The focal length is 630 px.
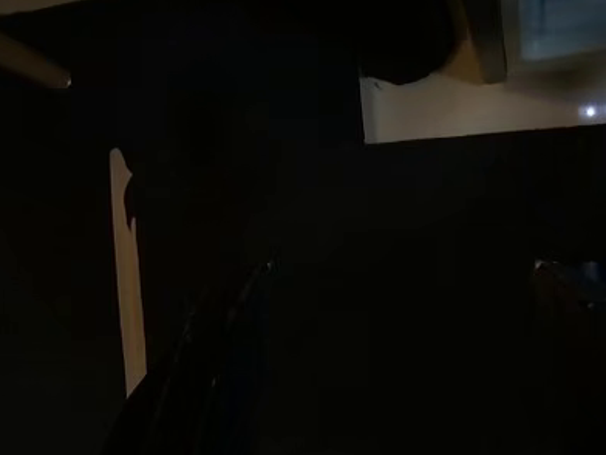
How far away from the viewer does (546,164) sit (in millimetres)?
589

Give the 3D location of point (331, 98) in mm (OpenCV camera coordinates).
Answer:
(31, -136, 659)

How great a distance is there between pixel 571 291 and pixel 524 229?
537 millimetres

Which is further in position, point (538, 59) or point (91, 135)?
point (91, 135)

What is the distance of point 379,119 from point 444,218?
0.12 metres

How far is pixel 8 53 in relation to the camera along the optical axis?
70.1cm

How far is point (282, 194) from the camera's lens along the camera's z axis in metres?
0.68

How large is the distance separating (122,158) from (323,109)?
0.25m

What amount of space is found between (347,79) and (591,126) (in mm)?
249

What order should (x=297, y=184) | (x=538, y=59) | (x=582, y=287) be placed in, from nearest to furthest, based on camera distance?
(x=582, y=287), (x=538, y=59), (x=297, y=184)

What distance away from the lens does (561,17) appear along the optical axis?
0.47m

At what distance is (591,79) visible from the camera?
57.2cm

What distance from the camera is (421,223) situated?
63.1 cm

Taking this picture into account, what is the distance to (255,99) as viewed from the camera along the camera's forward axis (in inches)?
27.07

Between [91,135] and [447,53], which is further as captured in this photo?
[91,135]

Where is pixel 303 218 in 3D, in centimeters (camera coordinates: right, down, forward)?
(0.2, -0.9, 67.3)

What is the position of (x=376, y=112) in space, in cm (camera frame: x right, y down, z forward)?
(7.6, -11.9, 64.3)

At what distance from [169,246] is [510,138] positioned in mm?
393

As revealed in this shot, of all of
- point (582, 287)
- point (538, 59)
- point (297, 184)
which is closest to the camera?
point (582, 287)

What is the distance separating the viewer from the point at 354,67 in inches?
25.58

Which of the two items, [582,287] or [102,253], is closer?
[582,287]

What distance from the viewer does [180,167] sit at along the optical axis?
724mm

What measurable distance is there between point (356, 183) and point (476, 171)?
4.90 inches
